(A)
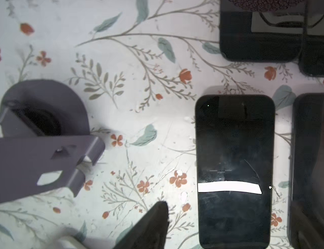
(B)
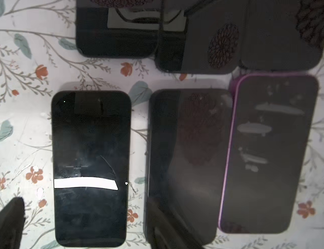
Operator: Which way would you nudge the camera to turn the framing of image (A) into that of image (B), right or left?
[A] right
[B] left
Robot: A
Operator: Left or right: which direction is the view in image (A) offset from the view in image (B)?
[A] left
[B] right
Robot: A
